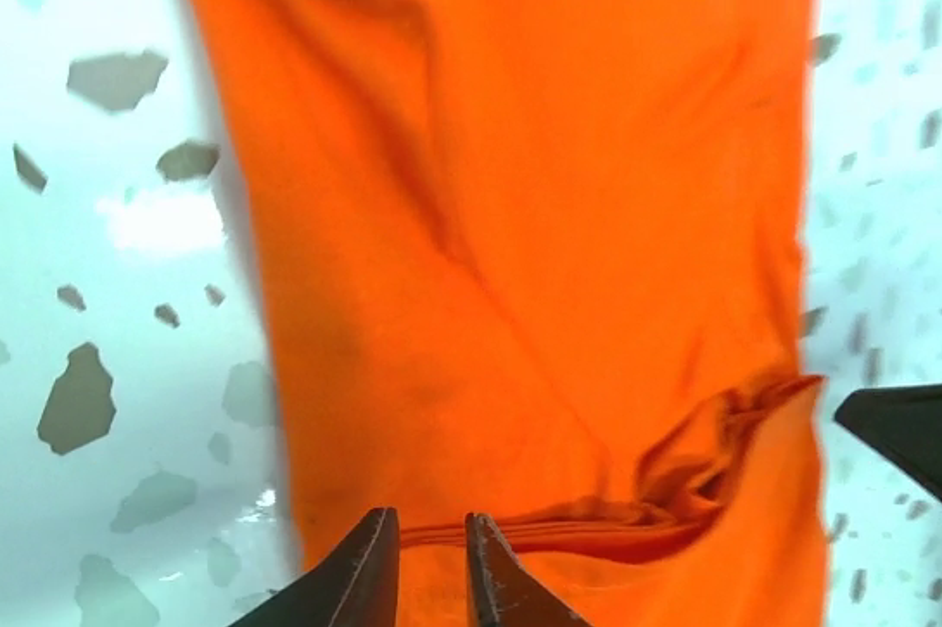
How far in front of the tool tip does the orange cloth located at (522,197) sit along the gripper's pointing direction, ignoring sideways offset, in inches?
3.2 in
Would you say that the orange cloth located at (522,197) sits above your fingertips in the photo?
yes
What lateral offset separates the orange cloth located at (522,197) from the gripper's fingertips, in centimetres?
2.4 cm to the right
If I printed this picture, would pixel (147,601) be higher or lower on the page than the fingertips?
lower
